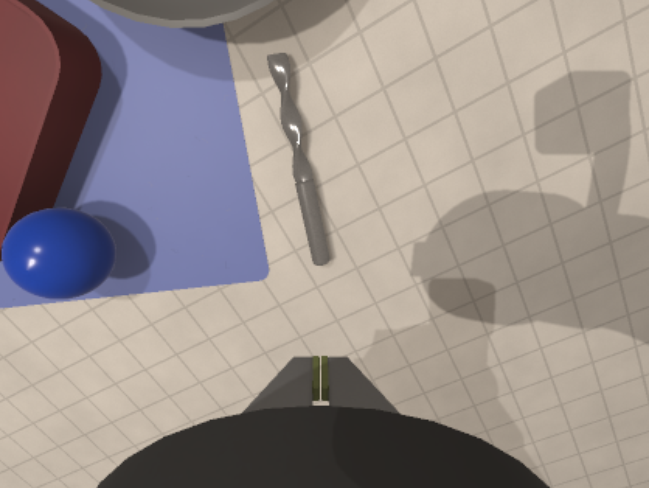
Q: Report the depth value at pixel [329, 268]. (in mm) Roughly is fine.
A: Around 238 mm.
Q: Report the depth value at the ball at pixel [59, 254]. (in mm) Roughly is fine.
A: Around 177 mm.
Q: Report the depth value at pixel [573, 108]. (in mm) Roughly is fine.
A: Around 207 mm.
